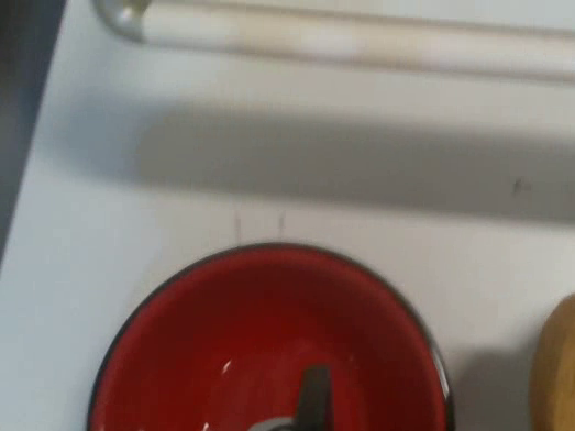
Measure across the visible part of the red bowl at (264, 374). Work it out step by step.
Actual size ≈ 15.8 cm
Opposite edges: (91, 399), (437, 355)
Size in the image = √((437 − 91)² + (399 − 355)²) = 349 px
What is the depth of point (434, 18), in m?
0.387
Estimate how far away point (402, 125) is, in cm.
37.3
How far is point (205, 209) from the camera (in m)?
0.363
